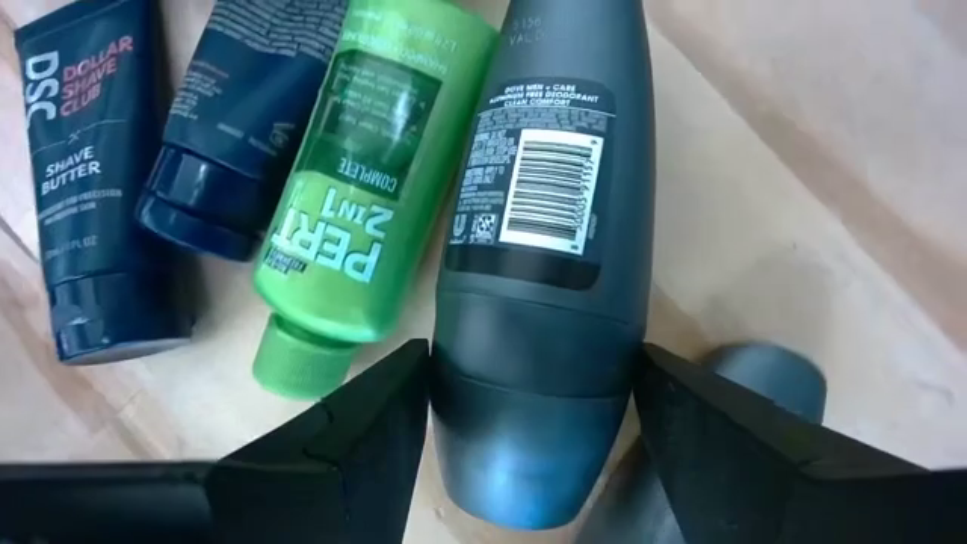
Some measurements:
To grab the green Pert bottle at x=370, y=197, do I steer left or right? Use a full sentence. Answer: To line up with the green Pert bottle at x=370, y=197, the gripper must shift left.
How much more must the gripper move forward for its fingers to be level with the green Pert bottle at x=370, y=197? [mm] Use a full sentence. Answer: Looking down the gripper's axis, the fingertips are behind the green Pert bottle at x=370, y=197 by 7 mm.
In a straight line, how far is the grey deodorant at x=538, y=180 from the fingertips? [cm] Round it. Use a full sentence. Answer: Measured at the fingertips, my distance to the grey deodorant at x=538, y=180 is 4 cm.
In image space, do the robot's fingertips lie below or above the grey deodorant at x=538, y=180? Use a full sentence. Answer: In the picture, the robot's fingertips are below the grey deodorant at x=538, y=180.
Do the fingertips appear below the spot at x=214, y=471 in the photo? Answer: No.
